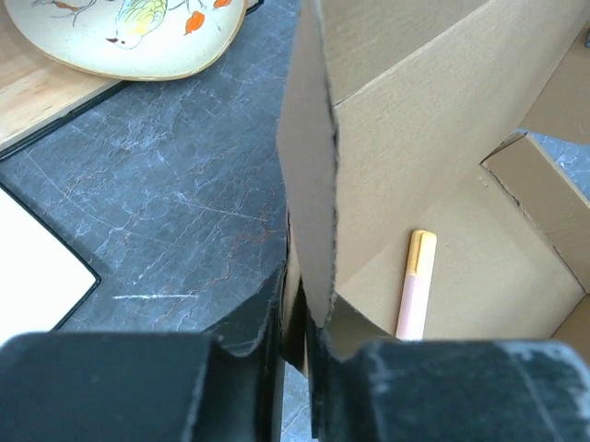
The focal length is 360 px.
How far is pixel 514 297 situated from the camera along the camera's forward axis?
356 millimetres

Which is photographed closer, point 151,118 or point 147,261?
point 147,261

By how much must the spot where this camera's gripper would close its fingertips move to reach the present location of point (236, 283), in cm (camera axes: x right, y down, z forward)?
(-5.3, 3.4, 16.4)

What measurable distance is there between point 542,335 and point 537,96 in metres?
0.228

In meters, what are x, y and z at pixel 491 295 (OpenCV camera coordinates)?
(0.188, 0.072, 0.352)

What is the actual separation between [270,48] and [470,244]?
283 millimetres

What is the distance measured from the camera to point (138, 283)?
29.9 cm

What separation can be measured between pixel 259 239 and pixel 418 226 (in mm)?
155

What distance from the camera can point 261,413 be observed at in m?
0.063

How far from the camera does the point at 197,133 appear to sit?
33.5 centimetres

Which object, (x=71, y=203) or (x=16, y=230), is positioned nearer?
(x=16, y=230)

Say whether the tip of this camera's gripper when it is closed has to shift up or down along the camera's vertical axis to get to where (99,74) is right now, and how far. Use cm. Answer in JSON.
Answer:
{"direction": "up", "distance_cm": 13.7}

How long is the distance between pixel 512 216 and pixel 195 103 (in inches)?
13.37

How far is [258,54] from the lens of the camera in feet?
1.192

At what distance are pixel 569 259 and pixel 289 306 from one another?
38.2cm

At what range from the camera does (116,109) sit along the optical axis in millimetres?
325

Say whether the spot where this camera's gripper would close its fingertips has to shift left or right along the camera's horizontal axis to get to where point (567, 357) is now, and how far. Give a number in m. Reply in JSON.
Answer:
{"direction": "right", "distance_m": 0.026}

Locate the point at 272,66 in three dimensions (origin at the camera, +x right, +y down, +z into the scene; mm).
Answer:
(-28, -157, 363)

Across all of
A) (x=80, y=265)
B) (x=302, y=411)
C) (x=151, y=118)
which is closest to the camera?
(x=80, y=265)

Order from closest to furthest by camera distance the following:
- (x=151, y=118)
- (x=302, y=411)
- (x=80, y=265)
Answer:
(x=80, y=265), (x=302, y=411), (x=151, y=118)

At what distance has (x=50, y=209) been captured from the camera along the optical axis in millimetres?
297

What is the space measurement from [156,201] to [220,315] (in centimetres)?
11.4

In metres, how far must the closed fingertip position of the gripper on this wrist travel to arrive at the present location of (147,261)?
0.200

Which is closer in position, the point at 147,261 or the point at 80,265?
the point at 80,265

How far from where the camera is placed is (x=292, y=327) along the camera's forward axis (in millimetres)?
112

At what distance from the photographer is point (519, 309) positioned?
0.354 meters

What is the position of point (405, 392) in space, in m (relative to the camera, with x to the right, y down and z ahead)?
(0.009, 0.015, 0.031)
